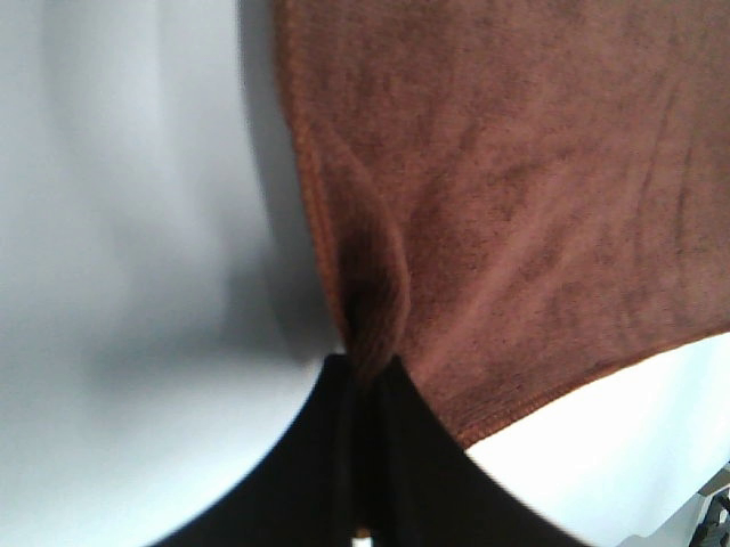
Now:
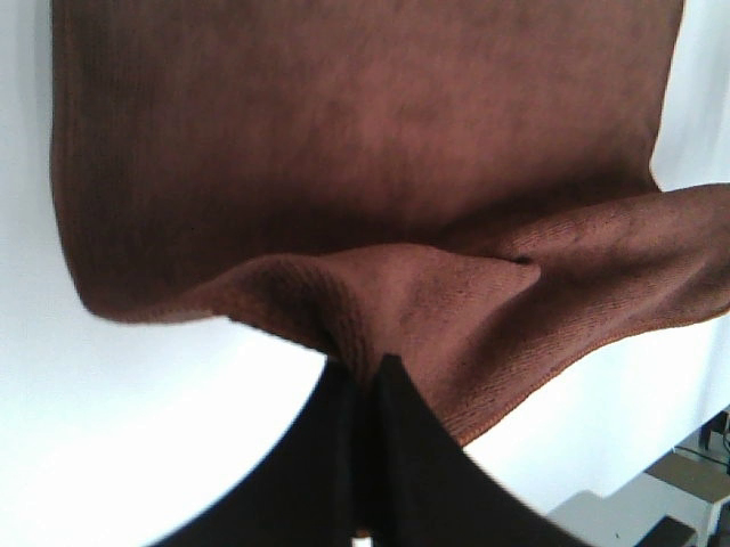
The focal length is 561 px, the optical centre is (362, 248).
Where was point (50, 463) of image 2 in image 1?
out of view
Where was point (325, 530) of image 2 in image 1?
on the gripper
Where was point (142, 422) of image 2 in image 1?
out of view
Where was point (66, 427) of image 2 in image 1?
out of view
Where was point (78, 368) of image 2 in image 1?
out of view
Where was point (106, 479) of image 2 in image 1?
out of view
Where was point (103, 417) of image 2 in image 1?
out of view
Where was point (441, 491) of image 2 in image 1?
on the gripper
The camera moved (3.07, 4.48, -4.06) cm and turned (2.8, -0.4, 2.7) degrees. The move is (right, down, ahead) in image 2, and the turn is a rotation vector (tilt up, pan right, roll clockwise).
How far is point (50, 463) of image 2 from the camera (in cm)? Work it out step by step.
In image 1: out of view, so can't triangulate
Estimated depth ≈ 15.7 cm
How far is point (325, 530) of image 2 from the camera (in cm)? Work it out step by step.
In image 1: it moves with the camera, so can't triangulate
Estimated depth ≈ 6.1 cm
